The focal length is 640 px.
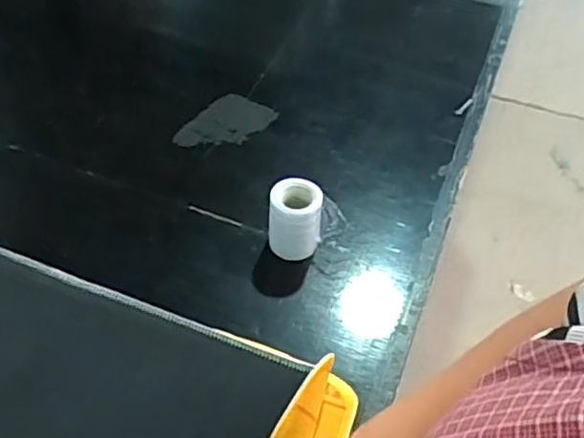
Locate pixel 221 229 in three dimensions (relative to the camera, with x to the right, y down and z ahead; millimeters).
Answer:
(-75, 11, 685)

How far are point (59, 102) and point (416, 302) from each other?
520 millimetres

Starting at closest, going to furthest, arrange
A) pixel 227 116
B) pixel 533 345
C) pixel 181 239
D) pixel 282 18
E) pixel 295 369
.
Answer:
1. pixel 533 345
2. pixel 295 369
3. pixel 181 239
4. pixel 227 116
5. pixel 282 18

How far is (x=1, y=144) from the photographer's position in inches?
30.10

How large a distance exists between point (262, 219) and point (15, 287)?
0.253 meters

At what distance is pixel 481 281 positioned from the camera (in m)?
1.984

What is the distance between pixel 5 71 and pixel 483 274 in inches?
61.11

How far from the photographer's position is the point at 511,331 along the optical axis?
41.7cm

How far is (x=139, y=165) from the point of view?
2.433ft

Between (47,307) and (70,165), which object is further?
(70,165)

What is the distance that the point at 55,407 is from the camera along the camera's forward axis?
1.809 feet

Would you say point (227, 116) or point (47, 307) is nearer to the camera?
point (47, 307)

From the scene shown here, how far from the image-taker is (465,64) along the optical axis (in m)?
0.940

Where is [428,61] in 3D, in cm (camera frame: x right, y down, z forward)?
(21.0, -24.1, 97.4)

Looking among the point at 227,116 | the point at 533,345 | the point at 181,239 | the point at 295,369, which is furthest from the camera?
the point at 227,116

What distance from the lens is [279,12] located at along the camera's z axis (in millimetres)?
1080

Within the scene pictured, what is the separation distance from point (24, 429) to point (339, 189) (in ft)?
1.323

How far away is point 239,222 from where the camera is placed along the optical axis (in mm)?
688

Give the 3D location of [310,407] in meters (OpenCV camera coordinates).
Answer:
(0.014, 0.142, 0.479)

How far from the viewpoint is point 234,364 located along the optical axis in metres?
0.558

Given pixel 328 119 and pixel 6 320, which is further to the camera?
pixel 328 119

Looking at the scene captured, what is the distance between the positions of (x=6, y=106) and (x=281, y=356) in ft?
1.669

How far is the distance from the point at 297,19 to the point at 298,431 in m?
0.776
